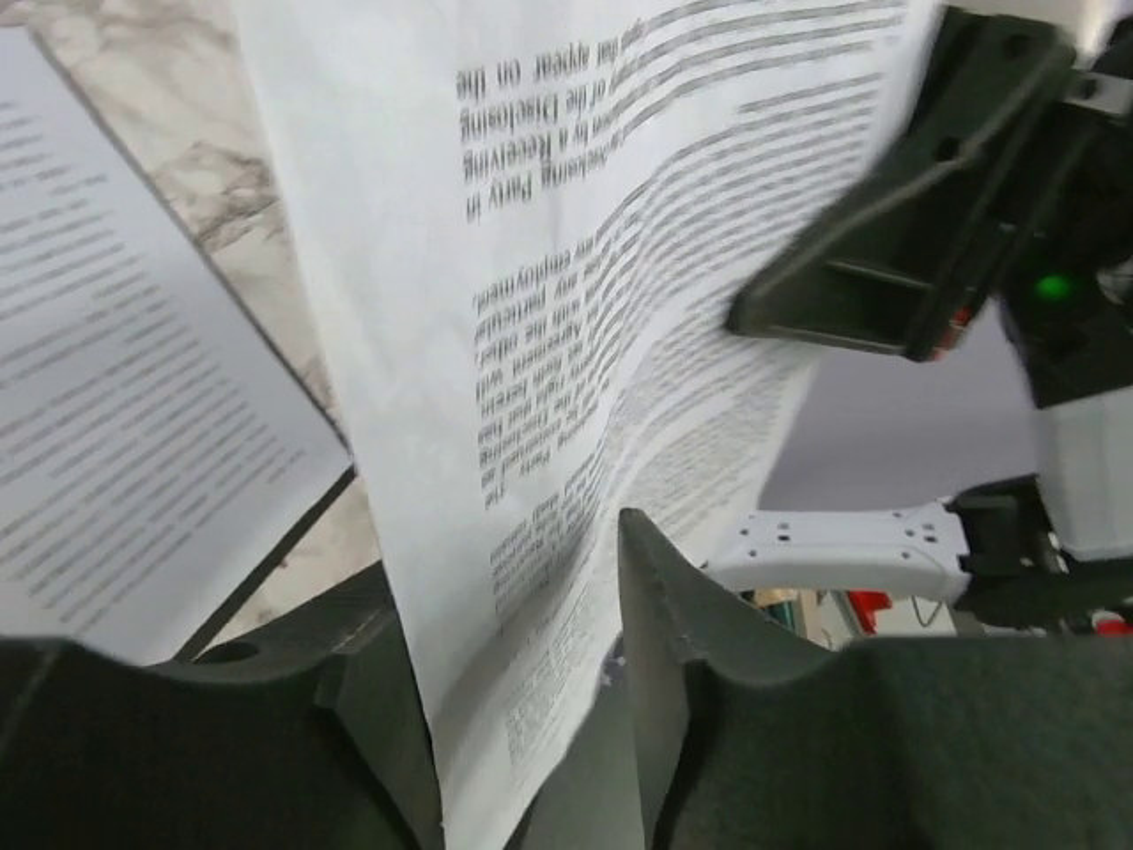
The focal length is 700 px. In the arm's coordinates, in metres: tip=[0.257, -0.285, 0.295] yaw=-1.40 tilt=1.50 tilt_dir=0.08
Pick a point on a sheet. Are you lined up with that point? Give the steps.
Sheet: pixel (167, 450)
Where the gripper would land if lowered straight down: (22, 693)
Gap right in the image ≈ 0.020 m
Gap up in the image ≈ 0.127 m
Image right, in the arm's axes = (cos(yaw), sin(yaw)) = (cos(-1.40), sin(-1.40)) = (0.170, -0.985)
Image up, in the arm's axes = (-sin(yaw), cos(yaw)) = (0.985, 0.170)
Move = gap right * image right + gap up * image up = 0.020 * (0.170, -0.985) + 0.127 * (0.985, 0.170) = (0.128, 0.002) m
Target = tip + move = (0.257, -0.285) + (0.128, 0.002) = (0.385, -0.283) m
Distance to move = sqrt(0.128^2 + 0.002^2) = 0.128 m
Lined up (within 0.02 m)? 0.128 >= 0.02, so no
